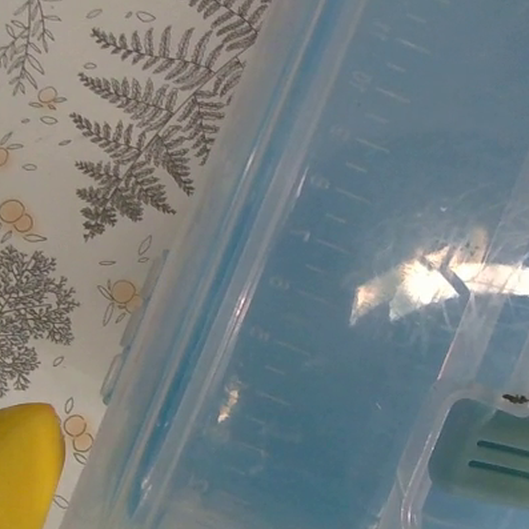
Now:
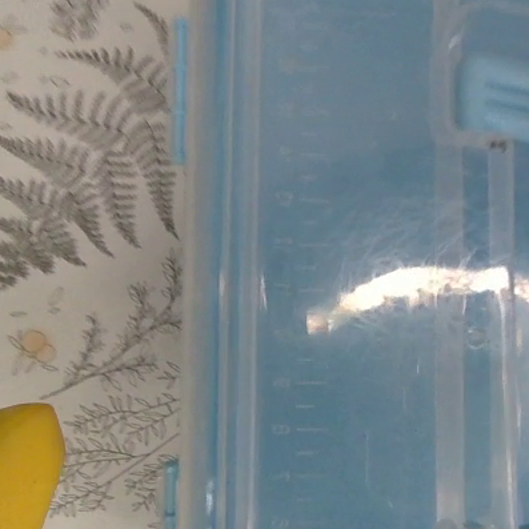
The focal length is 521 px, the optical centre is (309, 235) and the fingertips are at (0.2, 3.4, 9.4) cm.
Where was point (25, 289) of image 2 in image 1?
[114, 237]
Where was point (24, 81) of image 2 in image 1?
[109, 17]
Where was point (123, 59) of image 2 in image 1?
out of view
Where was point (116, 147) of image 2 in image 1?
[205, 86]
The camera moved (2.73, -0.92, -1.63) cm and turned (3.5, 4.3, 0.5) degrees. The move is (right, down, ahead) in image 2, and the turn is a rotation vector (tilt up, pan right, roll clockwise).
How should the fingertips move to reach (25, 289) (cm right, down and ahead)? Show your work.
In image 1: (114, 237)
Lens distortion: small
Corrected for the turn = (114, 237) rotated by (-3.5, -4.3, -0.5) degrees = (68, 271)
Parallax in x = 68 − 25 = 43 px
Pixels from centre = 68 − 309 = -241 px
Depth = (focal length × move right − pixels from centre × move ahead) / parallax = (521 × 2.73 − (-241) × (-1.63)) / 43 = (1422.33 − 392.83) / 43 = 1029.5 / 43 = 23.9 cm
Right of the camera = (x − centre x) × depth / focal length = (25 − 309) × 23.9 / 521 = -13.0 cm
Down from the camera = (y − centre y) × depth / focal length = (289 − 235) × 23.9 / 521 = 2.5 cm
Offset = (right, down, depth) − fingertips = (-13.0, 2.5, 23.9) − (0.2, 3.4, 9.4) = (-13.2, -0.9, 14.5) cm
Between the fingers? no
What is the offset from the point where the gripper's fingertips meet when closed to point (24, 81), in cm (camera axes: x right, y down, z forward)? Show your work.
In image 1: (109, 17)
Lens distortion: small
Corrected for the turn = (109, 17) rotated by (-3.5, -4.3, -0.5) degrees = (66, 49)
Parallax in x = 66 − 24 = 42 px
Pixels from centre = 66 − 309 = -243 px
Depth = (focal length × move right − pixels from centre × move ahead) / parallax = (521 × 2.73 − (-243) × (-1.63)) / 42 = (1422.33 − 396.09) / 42 = 1026.24 / 42 = 24.4 cm
Right of the camera ≈ -13.6 cm
Down from the camera ≈ -7.2 cm
Offset = (right, down, depth) − fingertips = (-13.6, -7.2, 24.4) − (0.2, 3.4, 9.4) = (-13.8, -10.6, 15.0) cm
Between the fingers? no
